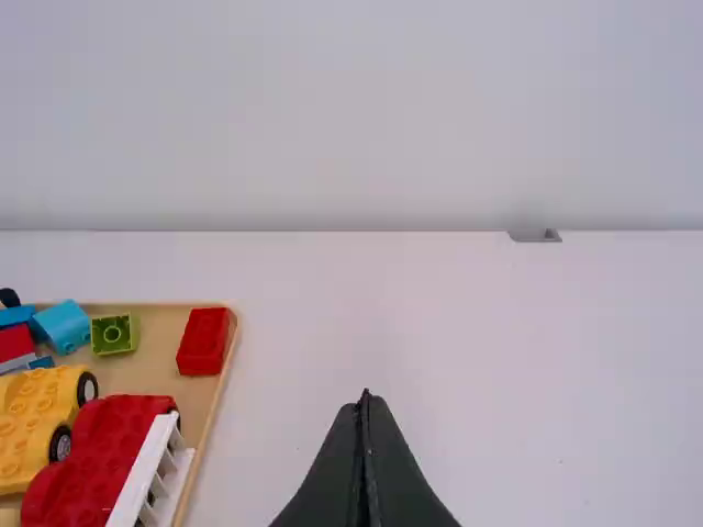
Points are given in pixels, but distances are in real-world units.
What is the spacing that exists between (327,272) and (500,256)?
0.21 m

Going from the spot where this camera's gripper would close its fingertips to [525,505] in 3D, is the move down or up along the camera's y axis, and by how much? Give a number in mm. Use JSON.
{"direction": "down", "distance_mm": 116}

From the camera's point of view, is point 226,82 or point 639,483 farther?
point 226,82

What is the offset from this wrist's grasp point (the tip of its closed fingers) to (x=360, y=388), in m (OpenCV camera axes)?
(-0.001, 0.063, 0.251)

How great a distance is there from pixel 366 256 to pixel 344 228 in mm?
97

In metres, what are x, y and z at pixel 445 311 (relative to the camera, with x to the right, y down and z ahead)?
(0.085, 0.044, 0.432)

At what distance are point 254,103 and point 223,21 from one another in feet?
0.29

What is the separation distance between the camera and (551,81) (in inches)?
20.13

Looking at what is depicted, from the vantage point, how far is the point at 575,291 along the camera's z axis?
465mm

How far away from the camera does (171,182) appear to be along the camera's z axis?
1.829 ft

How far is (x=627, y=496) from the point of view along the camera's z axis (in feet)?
0.90

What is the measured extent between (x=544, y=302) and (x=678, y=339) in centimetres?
12.2

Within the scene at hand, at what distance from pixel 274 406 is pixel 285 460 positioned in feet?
0.16

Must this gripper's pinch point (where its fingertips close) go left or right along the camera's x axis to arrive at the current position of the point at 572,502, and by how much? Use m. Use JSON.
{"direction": "right", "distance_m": 0.134}

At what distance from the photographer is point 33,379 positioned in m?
0.31

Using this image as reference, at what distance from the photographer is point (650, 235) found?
1.912 ft

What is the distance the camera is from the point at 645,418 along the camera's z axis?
0.33 meters

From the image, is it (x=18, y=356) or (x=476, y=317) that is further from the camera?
(x=476, y=317)

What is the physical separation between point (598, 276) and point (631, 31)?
0.28 meters

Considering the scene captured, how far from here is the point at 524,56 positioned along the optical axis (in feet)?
1.63

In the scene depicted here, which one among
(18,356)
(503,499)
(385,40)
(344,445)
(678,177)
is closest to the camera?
(344,445)

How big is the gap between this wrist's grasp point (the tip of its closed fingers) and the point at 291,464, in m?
0.22

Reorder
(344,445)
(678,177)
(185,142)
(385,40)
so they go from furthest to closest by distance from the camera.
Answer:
(678,177) → (185,142) → (385,40) → (344,445)

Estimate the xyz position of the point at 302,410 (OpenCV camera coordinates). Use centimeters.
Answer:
(-4.5, 10.9, 32.7)

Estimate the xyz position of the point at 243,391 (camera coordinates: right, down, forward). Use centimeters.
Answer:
(-9.4, 9.8, 34.0)

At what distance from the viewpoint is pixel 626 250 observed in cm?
54.5

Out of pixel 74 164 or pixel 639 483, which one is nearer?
pixel 639 483
